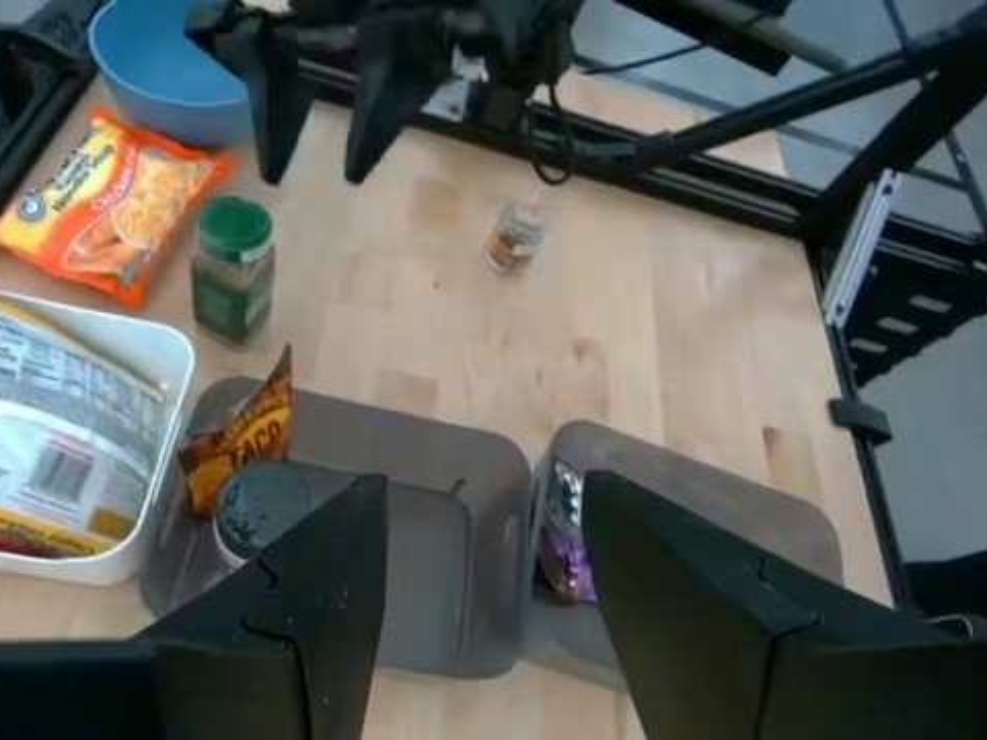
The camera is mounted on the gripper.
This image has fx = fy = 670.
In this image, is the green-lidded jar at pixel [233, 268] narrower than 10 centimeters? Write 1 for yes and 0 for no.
1

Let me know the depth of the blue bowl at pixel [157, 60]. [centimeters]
56.2 centimeters

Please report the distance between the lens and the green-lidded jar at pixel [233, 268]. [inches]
15.9 inches

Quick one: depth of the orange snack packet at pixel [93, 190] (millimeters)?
478 millimeters

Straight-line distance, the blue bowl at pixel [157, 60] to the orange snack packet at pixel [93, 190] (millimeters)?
159 millimeters

